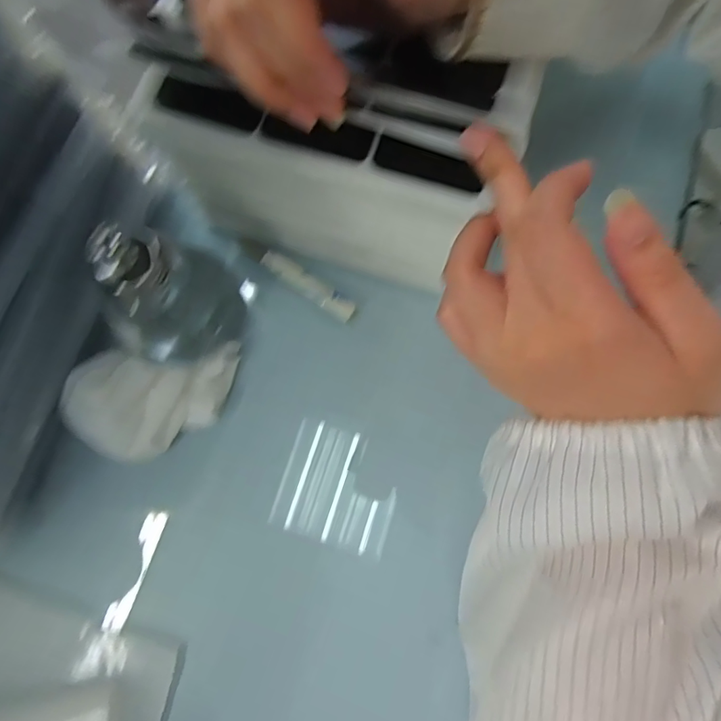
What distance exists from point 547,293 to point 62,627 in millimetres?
349

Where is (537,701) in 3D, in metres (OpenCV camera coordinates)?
(0.072, 0.140, 0.200)

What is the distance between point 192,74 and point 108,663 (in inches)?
12.75

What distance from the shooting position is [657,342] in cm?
17.2

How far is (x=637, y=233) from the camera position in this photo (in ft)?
0.571

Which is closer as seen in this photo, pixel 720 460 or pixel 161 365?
pixel 720 460

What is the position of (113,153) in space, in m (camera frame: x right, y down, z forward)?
(-0.155, -0.130, 0.306)

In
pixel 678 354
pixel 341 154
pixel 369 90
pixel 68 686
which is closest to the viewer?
pixel 678 354

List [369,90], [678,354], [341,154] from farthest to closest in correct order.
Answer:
1. [341,154]
2. [369,90]
3. [678,354]

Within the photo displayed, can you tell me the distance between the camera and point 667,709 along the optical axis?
0.635ft

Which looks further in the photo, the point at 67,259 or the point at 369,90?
the point at 67,259

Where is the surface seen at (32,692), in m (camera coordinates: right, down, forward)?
(-0.190, 0.192, 0.283)

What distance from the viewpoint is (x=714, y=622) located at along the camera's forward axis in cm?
20.7

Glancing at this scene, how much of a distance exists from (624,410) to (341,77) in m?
0.168

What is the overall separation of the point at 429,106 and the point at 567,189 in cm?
6.6

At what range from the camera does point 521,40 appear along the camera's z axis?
21.2cm

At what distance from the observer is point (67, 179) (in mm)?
292

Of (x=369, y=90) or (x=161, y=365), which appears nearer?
(x=369, y=90)

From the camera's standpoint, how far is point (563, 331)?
17.4cm

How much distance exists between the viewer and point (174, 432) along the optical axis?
0.311m

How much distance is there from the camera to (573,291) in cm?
17.3

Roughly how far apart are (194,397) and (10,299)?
117 millimetres

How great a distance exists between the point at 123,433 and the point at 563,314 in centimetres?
25.2
